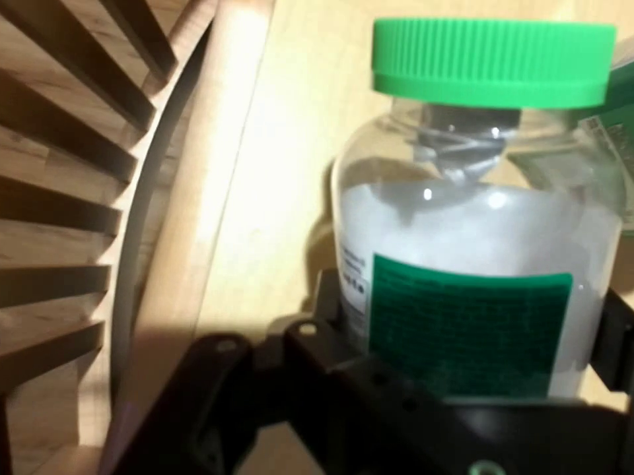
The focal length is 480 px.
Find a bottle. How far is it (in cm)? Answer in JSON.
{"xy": [479, 189], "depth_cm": 11.0}
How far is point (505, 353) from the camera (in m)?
0.116
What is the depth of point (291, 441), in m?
0.238
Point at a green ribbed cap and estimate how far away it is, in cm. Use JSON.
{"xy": [473, 63], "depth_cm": 9.9}
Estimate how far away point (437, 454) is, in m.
0.072
